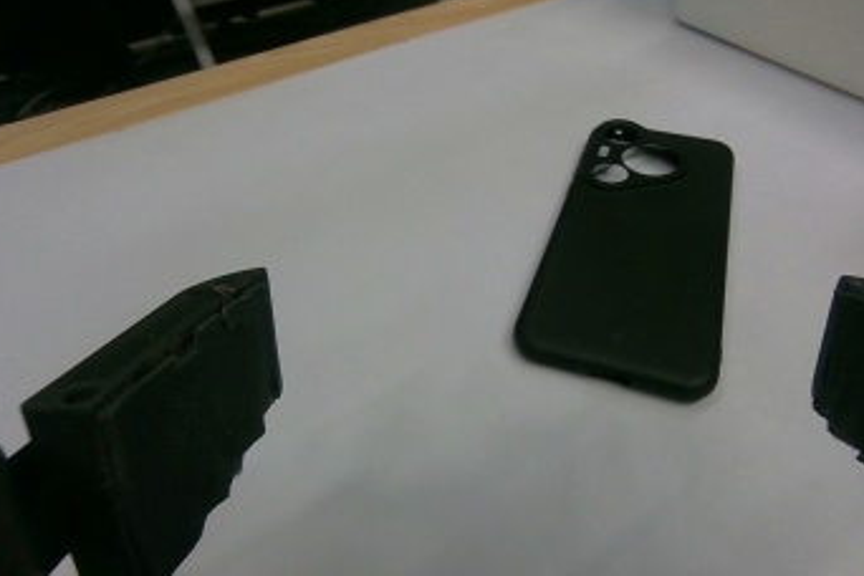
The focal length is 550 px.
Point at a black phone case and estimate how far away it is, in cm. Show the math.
Location: (620, 322)
Opposite edges: (554, 234), (723, 276)
Size in pixels = sqrt((723 - 554)^2 + (276 - 234)^2) = 174 px
Real size ≈ 7.3 cm
Depth = focal length * real size / size in pixels = 550 * 7.3 / 174 = 23.1 cm
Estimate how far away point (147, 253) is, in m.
0.26
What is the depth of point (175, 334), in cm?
7.1
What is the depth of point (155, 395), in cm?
6.5
